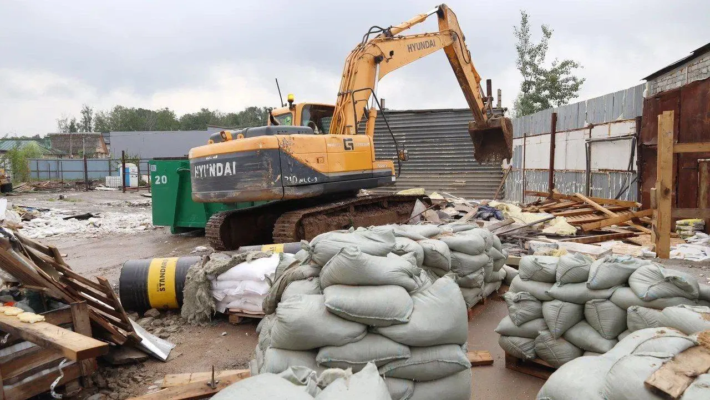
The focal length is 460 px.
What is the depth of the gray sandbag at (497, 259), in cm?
503.1
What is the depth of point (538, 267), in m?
3.232
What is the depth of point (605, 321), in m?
2.777
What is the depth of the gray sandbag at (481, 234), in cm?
473.0
